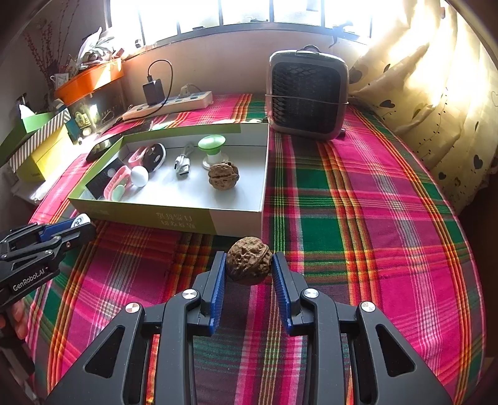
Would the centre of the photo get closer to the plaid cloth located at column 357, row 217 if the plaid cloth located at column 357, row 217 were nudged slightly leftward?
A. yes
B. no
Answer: A
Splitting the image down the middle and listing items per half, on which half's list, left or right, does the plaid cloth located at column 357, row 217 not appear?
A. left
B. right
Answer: A
